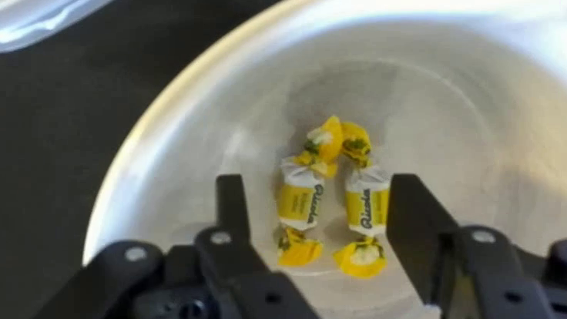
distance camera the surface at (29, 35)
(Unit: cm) Roughly 13.4 centimeters.
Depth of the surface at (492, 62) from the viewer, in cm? The camera is 16.8 centimeters from the surface at (492, 62).
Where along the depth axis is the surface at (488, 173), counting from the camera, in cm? 20.2 centimeters or so.
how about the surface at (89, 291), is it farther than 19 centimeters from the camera No.
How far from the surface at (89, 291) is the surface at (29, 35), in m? The distance is about 0.070 meters.
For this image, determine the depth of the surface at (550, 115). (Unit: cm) The surface at (550, 115) sits about 17.3 centimeters away.
